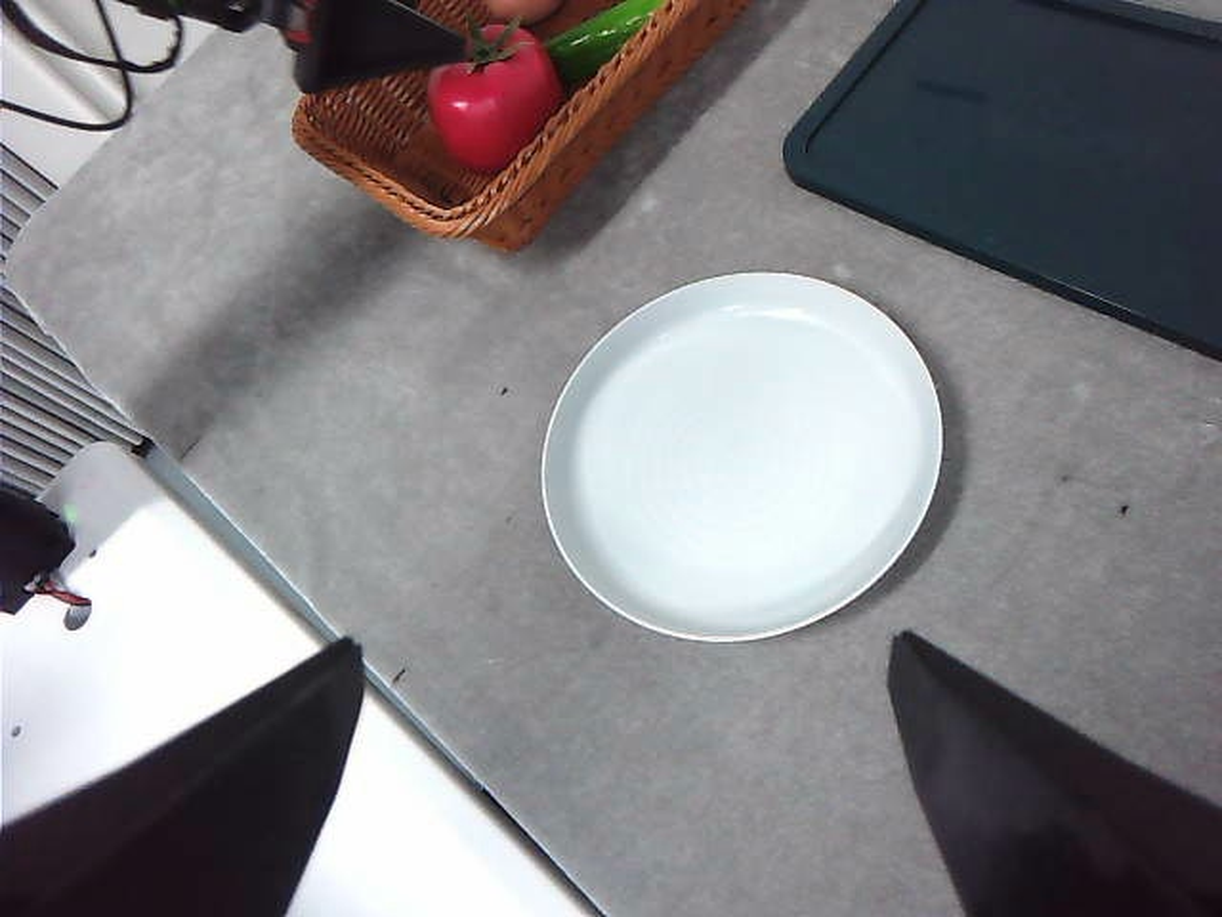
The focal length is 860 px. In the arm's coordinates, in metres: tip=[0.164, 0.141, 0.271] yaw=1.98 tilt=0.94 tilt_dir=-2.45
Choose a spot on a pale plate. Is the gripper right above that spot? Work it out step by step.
Pale plate: pixel (743, 453)
Spot straight below the gripper: (855, 842)
Error right in the image ~ -0.029 m
Error up in the image ~ 0.166 m
Image right, in the arm's axes = (cos(yaw), sin(yaw)) = (cos(1.98), sin(1.98)) = (-0.398, 0.917)
Image up, in the arm's axes = (-sin(yaw), cos(yaw)) = (-0.917, -0.398)
Move = error right * image right + error up * image up = -0.029 * (-0.398, 0.917) + 0.166 * (-0.917, -0.398) = (-0.141, -0.093) m
Goal = tip + move = (0.164, 0.141) + (-0.141, -0.093) = (0.023, 0.048) m
Distance to move = sqrt((-0.141)**2 + (-0.093)**2) = 0.169 m
Lined up (within 0.02 m)? 0.169 >= 0.02, so no
